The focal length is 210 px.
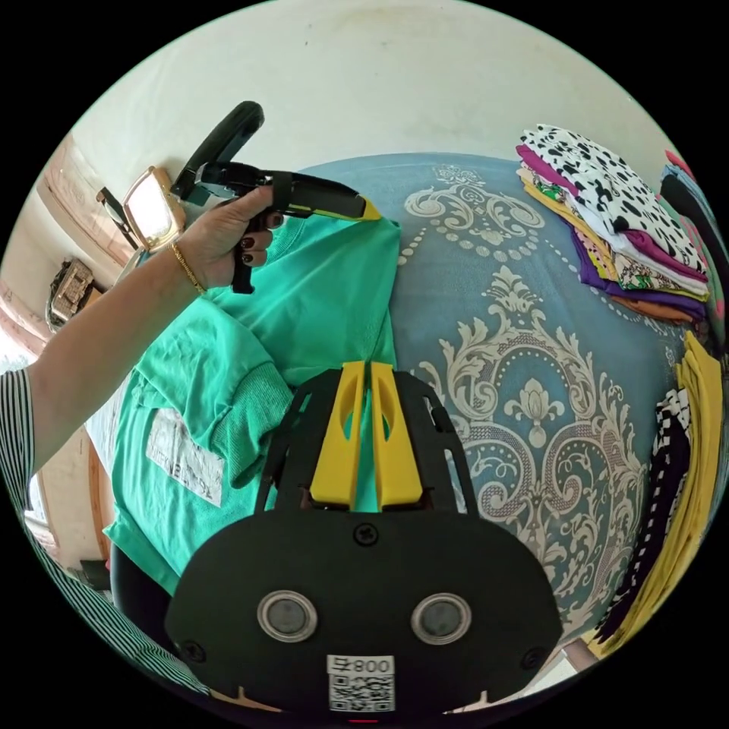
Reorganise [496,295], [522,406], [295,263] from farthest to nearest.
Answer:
[295,263]
[496,295]
[522,406]

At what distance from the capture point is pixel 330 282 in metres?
0.253

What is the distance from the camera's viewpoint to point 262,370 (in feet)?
0.724

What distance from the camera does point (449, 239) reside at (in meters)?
0.268

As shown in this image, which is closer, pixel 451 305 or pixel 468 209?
pixel 451 305

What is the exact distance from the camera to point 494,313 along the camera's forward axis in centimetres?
21.3

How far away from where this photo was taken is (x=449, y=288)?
0.778ft

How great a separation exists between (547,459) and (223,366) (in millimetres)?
382

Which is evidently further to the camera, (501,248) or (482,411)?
(501,248)

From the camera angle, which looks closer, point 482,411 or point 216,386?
point 482,411

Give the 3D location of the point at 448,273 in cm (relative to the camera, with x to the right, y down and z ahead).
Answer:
(10.5, -12.3, 24.5)

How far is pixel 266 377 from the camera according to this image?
215mm

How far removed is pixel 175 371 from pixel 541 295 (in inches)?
22.36

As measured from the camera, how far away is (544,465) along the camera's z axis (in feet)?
0.485

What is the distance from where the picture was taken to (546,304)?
20.2 centimetres

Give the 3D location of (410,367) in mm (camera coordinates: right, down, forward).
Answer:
(44, -2, 213)

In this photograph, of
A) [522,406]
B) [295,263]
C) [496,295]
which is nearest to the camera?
[522,406]

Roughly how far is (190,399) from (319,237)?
32.3cm

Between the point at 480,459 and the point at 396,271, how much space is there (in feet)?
0.784

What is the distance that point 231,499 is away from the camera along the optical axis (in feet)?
0.642

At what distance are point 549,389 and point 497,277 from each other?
152 millimetres

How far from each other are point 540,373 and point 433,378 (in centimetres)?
11.9

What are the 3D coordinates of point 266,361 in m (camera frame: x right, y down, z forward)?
(-0.114, -0.009, 0.225)
